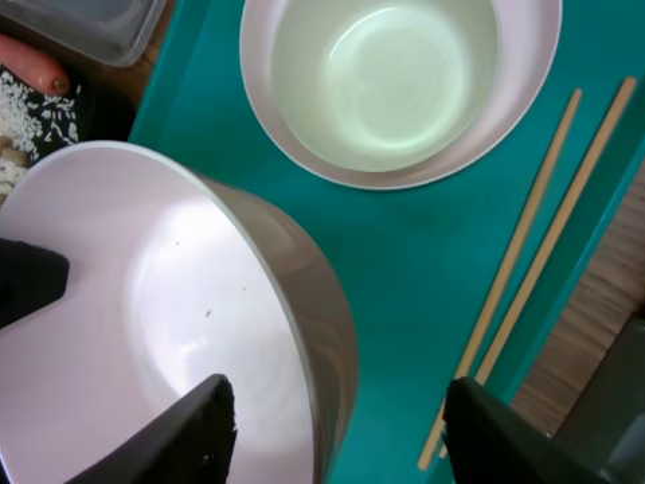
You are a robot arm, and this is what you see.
The range from the camera to the point at (483,221) is 25.2 cm.
The depth of the point at (360,97) is 26.7 cm.
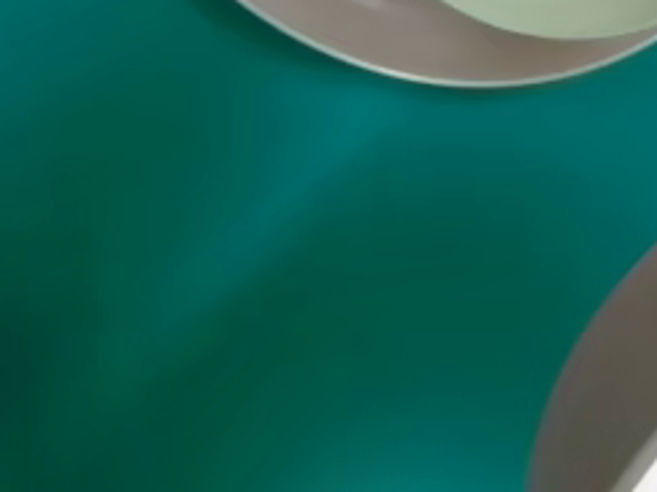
The range from the camera to the point at (187,266) is 24.2 cm.
The depth of the point at (4,71) is 23.2 cm.
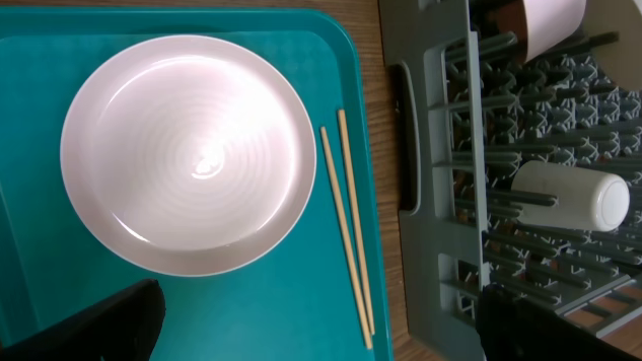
The range from the camera to the point at (341,69) is 31.2 cm.
The depth of the point at (612,306) is 40.7 cm.
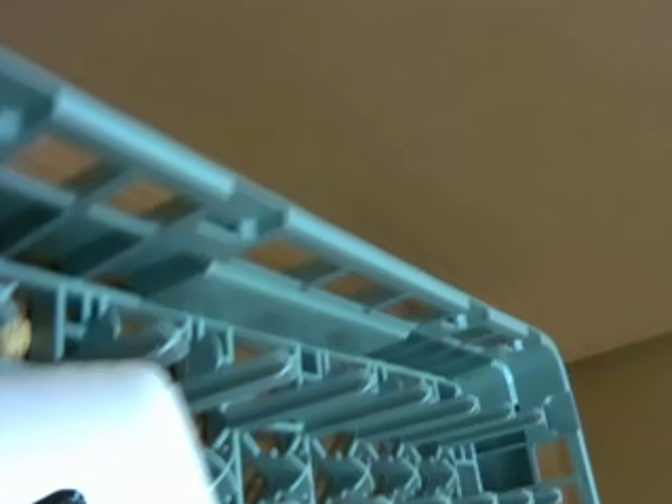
The range from the camera to the point at (500,230) is 46.9 cm.
The depth of the point at (649,344) is 71.8 cm.
